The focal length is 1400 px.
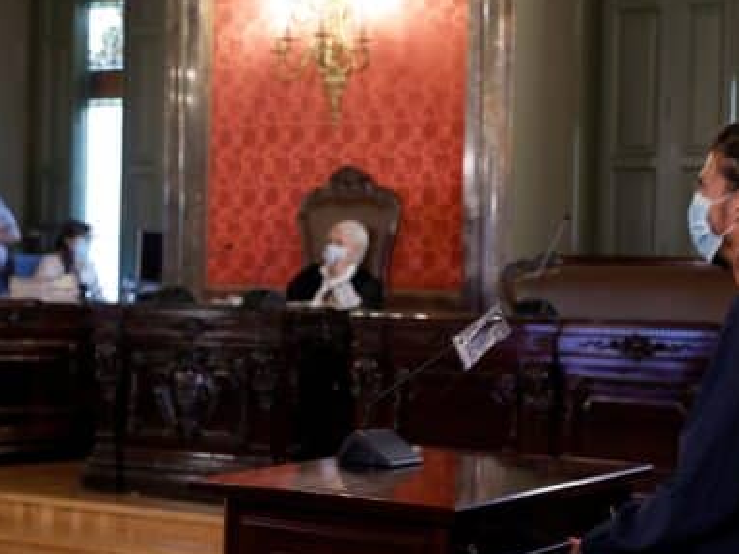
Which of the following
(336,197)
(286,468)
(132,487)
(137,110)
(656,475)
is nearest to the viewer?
(286,468)

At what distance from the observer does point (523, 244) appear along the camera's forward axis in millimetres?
7598

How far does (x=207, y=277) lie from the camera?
27.2 feet

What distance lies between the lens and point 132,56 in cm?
1008

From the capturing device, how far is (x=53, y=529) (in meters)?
5.89

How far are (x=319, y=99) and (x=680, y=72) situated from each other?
2.08 m

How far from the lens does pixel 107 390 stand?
6.24m

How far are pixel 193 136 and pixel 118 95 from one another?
7.55ft

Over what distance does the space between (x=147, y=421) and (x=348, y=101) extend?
8.19 feet

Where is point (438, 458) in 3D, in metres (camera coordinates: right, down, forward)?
(0.14, 0.37, 2.89)

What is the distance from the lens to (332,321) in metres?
6.03

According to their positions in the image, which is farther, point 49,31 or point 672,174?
point 49,31

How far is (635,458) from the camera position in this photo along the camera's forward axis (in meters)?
5.23

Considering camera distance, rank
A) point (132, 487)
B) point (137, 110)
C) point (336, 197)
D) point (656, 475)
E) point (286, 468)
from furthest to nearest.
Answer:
point (137, 110) > point (336, 197) > point (132, 487) > point (656, 475) > point (286, 468)

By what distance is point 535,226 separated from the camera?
7.80m

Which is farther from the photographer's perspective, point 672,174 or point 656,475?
point 672,174

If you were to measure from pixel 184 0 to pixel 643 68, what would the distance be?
2.73m

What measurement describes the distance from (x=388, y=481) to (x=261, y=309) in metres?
3.39

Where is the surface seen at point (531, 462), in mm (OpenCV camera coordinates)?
(334, 381, 2890)

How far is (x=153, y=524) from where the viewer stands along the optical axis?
5.63 metres

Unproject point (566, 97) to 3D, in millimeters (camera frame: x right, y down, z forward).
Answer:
(1144, -1043, 8123)

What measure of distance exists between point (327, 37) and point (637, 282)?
251 cm

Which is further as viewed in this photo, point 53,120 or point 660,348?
point 53,120
